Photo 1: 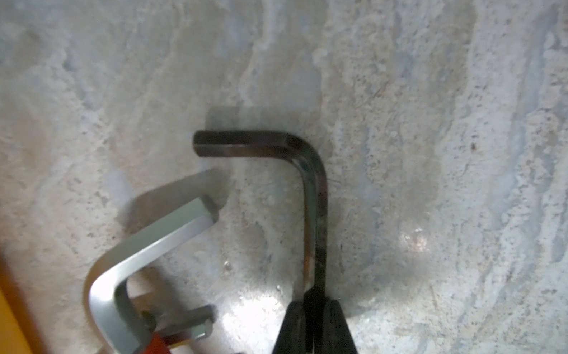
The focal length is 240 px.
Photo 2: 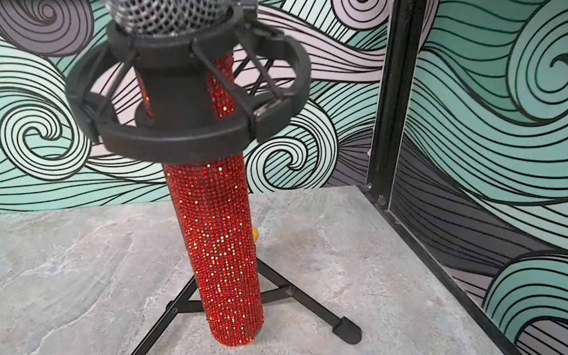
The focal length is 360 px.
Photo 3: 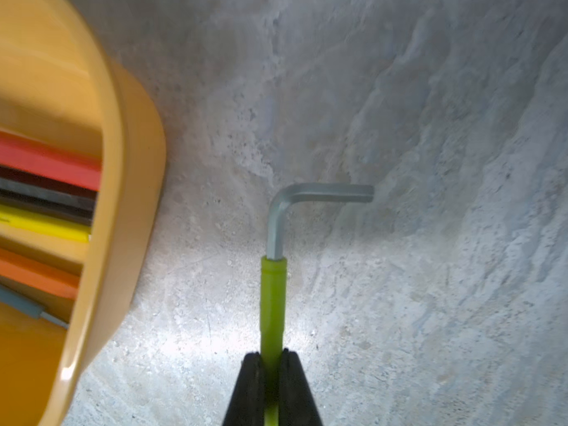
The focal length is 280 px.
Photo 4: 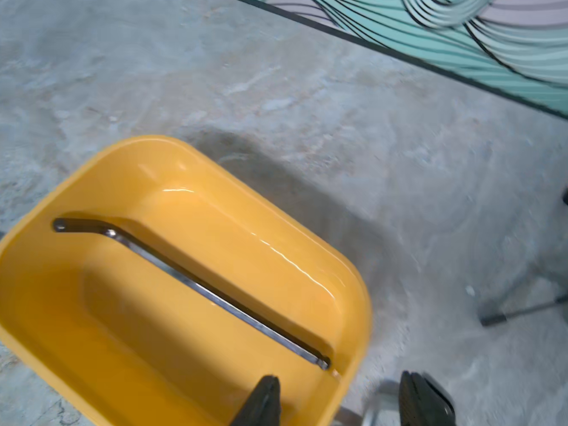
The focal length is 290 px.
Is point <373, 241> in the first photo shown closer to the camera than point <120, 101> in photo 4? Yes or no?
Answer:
yes
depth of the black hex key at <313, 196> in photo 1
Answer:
8.0 centimetres
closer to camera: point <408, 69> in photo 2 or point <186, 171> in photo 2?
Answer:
point <186, 171> in photo 2
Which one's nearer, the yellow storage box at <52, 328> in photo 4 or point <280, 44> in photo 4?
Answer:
the yellow storage box at <52, 328> in photo 4
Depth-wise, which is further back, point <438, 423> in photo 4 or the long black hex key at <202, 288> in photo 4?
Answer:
the long black hex key at <202, 288> in photo 4
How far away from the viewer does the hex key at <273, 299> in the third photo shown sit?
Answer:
8.5 centimetres
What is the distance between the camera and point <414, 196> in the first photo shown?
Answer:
8.1 centimetres
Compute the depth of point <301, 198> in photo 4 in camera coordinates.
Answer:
29.9 centimetres
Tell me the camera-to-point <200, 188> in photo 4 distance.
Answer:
29.4 centimetres
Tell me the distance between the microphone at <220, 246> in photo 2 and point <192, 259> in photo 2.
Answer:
2.4 centimetres
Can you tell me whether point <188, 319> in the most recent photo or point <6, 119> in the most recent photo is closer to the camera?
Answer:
point <188, 319> in the most recent photo
